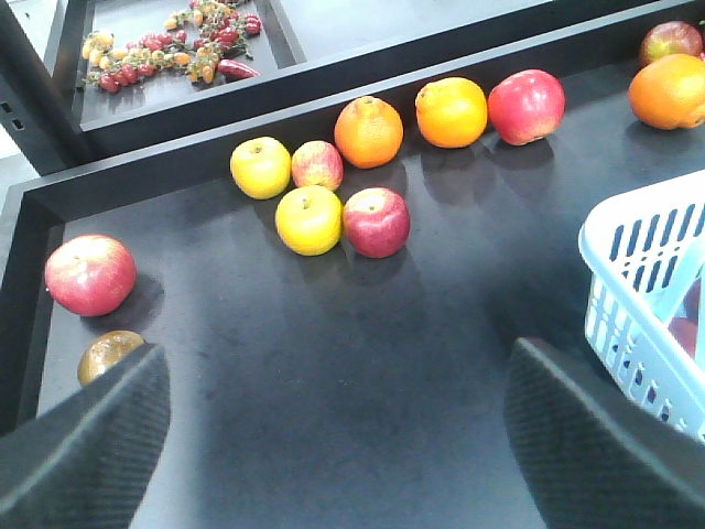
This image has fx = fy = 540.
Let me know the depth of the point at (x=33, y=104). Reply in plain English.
Roughly 705 mm.
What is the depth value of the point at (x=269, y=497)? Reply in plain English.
It's 478 mm away.
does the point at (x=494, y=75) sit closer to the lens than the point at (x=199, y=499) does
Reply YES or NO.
NO
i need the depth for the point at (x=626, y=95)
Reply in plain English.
I'd say 784 mm.
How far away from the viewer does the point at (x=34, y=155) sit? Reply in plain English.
Roughly 736 mm from the viewpoint.
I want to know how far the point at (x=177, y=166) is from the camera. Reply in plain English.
Roughly 769 mm from the viewpoint.
